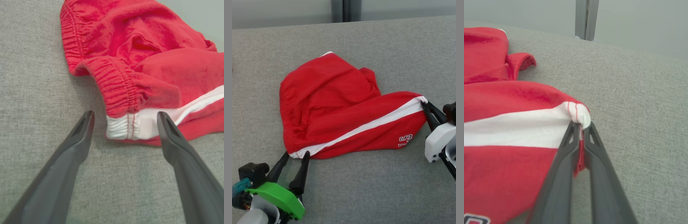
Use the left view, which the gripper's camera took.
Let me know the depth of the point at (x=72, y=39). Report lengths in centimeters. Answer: 14.9 cm.
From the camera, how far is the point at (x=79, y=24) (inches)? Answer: 6.1 in.
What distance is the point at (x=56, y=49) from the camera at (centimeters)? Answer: 15.3 cm.
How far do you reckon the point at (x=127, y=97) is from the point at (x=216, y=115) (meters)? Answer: 0.114 m.
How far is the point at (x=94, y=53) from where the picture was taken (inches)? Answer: 5.9 in.
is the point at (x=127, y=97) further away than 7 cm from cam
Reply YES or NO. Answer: YES.
